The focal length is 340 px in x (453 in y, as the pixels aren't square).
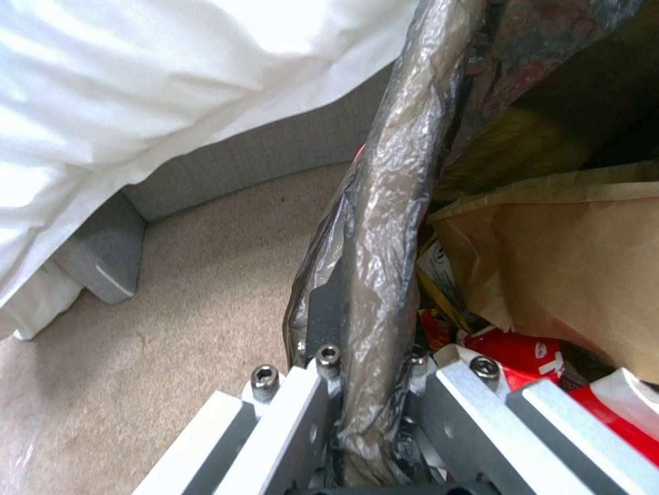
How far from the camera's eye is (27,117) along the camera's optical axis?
0.347m

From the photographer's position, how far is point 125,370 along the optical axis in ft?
1.824

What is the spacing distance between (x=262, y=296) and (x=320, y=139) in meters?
0.238

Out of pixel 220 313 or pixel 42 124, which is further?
pixel 220 313

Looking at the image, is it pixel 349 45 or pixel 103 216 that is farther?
pixel 103 216

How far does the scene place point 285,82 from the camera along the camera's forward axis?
1.202ft

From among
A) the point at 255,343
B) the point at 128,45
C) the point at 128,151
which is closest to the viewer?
the point at 128,45

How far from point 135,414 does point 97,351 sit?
146 mm

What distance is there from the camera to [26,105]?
1.112 feet

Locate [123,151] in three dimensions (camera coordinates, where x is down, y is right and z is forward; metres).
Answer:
(-0.090, -0.248, 0.404)

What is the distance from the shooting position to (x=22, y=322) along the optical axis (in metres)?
0.595

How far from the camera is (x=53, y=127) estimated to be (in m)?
0.363

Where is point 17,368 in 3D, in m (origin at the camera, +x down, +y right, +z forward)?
(0.166, -0.584, 0.623)

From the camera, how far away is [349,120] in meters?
0.594

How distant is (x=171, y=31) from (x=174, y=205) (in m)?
0.418

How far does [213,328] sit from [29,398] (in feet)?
1.161

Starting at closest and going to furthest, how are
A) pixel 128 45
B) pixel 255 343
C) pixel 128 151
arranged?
pixel 128 45 < pixel 128 151 < pixel 255 343

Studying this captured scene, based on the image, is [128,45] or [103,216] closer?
[128,45]

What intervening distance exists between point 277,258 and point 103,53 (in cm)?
32.6

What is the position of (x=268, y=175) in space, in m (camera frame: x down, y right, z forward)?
(-0.110, -0.117, 0.661)

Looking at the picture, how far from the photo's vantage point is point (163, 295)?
60.5 cm

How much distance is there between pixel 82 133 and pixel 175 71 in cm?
13.2

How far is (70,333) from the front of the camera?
2.046 ft
